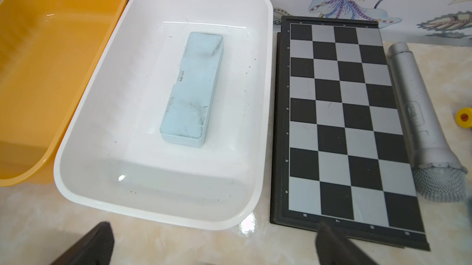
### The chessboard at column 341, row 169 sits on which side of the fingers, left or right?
right

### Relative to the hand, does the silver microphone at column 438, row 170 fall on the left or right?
Right, I think.

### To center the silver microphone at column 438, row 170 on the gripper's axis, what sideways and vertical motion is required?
The gripper should go 261 mm to the right and 73 mm down.

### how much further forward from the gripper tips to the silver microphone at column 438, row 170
Still 134 mm.

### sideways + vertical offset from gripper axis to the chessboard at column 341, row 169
To center the chessboard at column 341, row 169 on the tool axis, the gripper moves 155 mm to the right and 81 mm down.

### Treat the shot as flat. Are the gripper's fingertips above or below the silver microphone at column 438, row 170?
In the shot, the gripper's fingertips are below the silver microphone at column 438, row 170.

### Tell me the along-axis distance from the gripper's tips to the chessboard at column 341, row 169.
About 146 mm, forward only.

